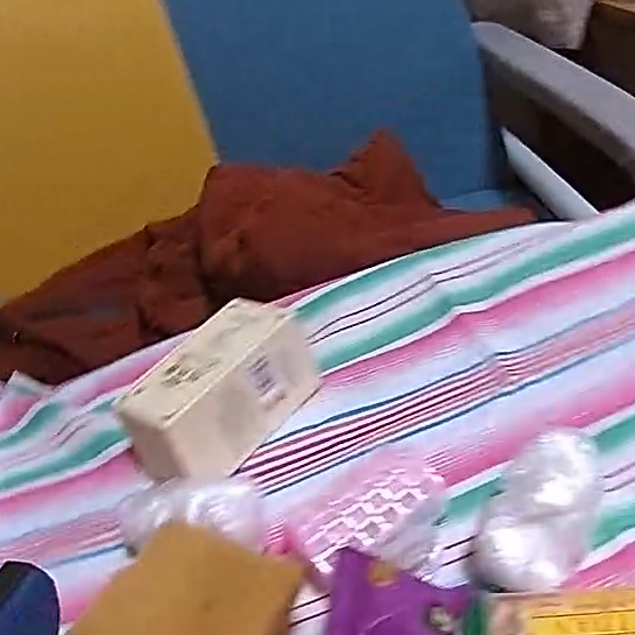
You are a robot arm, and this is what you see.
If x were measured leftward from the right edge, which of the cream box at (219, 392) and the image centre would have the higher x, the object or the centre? the object
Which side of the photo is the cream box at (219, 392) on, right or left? left
